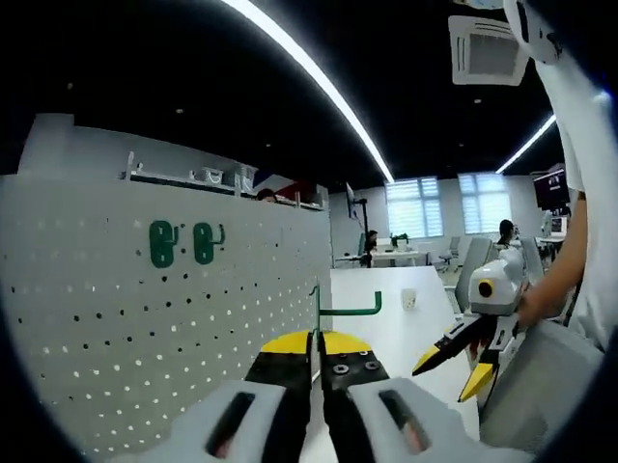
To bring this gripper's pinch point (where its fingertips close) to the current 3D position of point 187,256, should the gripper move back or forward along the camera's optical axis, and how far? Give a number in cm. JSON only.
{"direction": "forward", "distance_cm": 5.7}

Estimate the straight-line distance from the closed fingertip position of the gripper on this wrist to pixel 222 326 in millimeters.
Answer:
145

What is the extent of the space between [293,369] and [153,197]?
0.186m

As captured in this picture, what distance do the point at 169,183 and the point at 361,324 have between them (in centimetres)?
239.2

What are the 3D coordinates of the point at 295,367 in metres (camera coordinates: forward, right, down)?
(0.069, -0.006, 0.053)

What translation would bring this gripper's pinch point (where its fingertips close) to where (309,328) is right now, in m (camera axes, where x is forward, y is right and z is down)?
(0.252, -0.002, 0.134)

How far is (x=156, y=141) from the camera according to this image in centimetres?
198.2

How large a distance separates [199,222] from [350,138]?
3689 millimetres

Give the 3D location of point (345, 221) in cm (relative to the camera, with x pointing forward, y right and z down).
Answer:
(558.1, 91.6, -38.6)

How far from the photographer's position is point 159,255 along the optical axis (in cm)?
15.2

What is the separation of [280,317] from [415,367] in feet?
0.707

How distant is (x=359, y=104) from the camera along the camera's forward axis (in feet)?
7.995

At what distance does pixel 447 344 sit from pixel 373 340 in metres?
0.386

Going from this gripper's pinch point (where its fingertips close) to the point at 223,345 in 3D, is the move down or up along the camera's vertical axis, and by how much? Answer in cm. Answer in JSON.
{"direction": "down", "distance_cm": 8.3}

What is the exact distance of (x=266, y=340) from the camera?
269mm

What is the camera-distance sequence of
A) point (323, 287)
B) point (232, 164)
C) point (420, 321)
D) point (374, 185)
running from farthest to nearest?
1. point (374, 185)
2. point (232, 164)
3. point (420, 321)
4. point (323, 287)

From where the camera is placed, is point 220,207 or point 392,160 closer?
point 220,207

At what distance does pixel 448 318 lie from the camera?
1.866 ft

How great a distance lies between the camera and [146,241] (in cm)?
14.1

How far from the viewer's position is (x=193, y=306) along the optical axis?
0.179 meters

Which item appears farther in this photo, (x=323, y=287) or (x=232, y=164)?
(x=232, y=164)

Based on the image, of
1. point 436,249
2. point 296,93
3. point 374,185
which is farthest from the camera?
point 374,185

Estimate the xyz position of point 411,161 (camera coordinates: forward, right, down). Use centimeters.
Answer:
(434.9, 244.7, -180.9)

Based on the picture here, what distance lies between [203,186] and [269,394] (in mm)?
2696

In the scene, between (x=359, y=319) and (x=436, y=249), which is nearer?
(x=359, y=319)

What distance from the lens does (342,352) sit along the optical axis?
0.251 ft

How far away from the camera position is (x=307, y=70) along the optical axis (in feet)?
4.817
